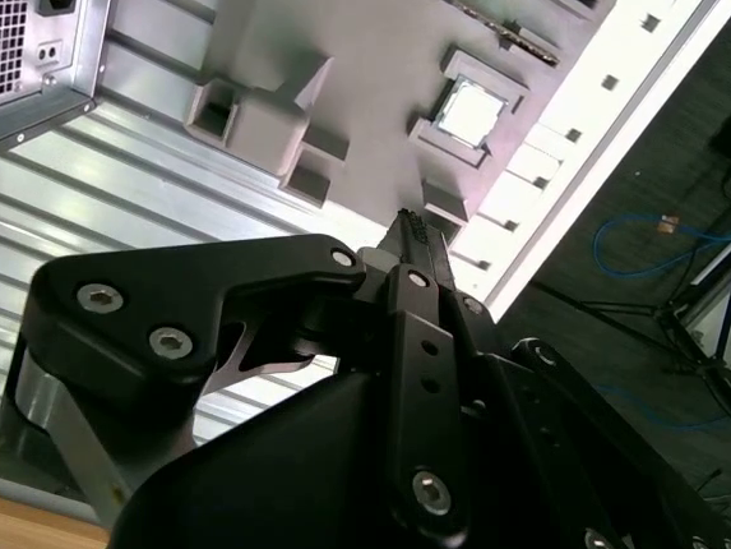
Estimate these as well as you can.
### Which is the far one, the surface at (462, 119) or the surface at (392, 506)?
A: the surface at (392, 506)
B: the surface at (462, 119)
B

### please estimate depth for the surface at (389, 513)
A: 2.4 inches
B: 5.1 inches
A

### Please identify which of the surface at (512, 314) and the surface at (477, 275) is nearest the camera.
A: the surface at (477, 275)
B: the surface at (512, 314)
A

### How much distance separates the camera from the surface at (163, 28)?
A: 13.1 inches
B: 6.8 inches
A

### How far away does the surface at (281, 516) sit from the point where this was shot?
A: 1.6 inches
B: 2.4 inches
B

